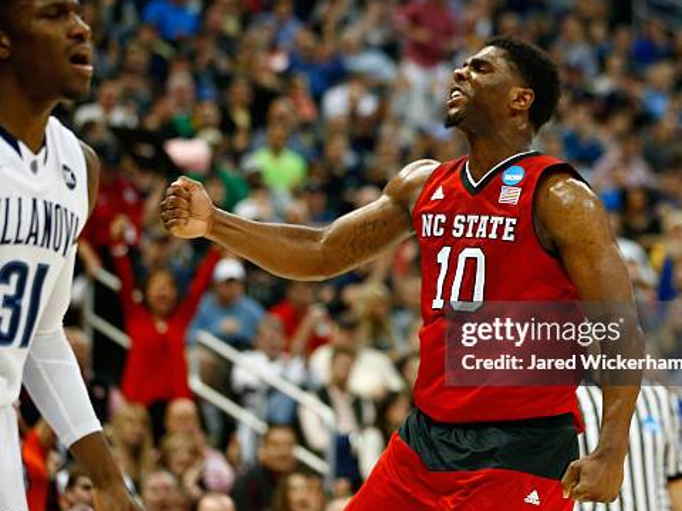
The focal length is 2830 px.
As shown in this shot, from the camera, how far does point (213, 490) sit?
17294 mm

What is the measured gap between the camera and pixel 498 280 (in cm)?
970

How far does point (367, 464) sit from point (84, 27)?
37.3 ft

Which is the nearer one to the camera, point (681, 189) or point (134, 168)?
point (134, 168)

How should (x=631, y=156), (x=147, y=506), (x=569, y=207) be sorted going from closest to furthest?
(x=569, y=207) < (x=147, y=506) < (x=631, y=156)

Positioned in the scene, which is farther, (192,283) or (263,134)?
(263,134)

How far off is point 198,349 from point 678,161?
40.4 ft

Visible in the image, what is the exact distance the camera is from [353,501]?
9.92m

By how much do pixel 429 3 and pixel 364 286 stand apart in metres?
11.3

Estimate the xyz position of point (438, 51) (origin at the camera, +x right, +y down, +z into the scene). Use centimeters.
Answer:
(114, -238, 3308)

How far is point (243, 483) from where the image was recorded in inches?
705

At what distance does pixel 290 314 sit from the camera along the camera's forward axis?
22428 mm

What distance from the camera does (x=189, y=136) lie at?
22.9 metres

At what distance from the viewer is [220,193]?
868 inches

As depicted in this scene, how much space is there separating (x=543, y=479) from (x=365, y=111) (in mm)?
19963

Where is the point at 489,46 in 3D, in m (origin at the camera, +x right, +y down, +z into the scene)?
(0.55, -0.78, 10.55)

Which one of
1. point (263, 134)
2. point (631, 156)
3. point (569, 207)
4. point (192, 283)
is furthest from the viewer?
point (631, 156)

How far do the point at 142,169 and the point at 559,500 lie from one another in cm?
1133

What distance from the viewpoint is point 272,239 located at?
35.5 ft

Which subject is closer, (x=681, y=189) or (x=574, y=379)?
(x=574, y=379)

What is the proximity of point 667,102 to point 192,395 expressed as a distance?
16.7 m

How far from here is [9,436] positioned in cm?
800

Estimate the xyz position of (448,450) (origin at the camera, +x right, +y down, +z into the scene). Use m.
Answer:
(0.36, 0.66, 9.55)
